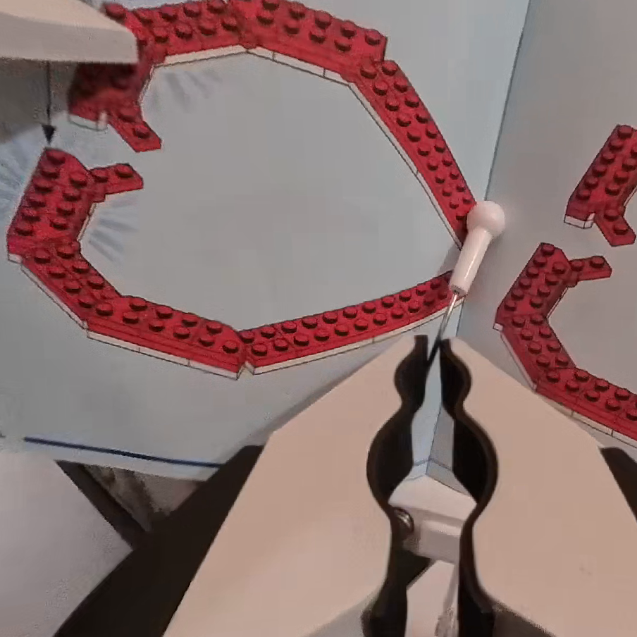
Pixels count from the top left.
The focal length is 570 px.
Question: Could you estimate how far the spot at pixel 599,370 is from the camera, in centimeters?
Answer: 13.7 cm

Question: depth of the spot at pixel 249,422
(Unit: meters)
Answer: 0.150 m

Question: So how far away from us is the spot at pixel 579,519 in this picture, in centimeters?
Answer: 7.3 cm

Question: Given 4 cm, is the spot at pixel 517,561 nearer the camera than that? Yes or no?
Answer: no

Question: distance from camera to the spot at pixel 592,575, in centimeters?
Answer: 6.4 cm

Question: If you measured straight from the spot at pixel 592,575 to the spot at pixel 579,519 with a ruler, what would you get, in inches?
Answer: 0.4 in

